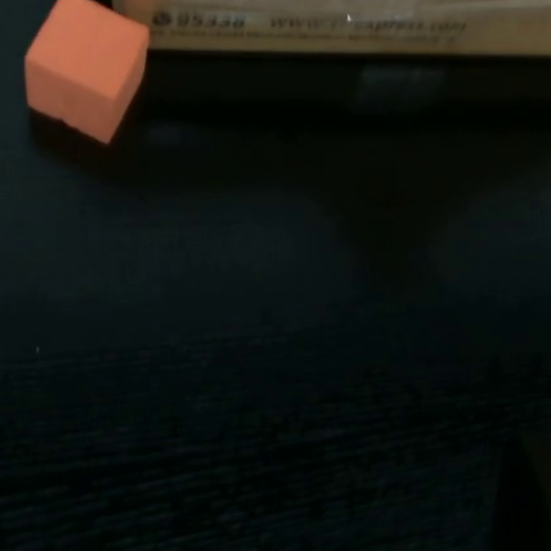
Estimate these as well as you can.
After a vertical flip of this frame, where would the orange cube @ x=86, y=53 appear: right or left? left
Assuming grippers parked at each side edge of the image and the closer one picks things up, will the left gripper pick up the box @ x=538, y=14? no
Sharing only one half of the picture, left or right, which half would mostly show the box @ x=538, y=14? right
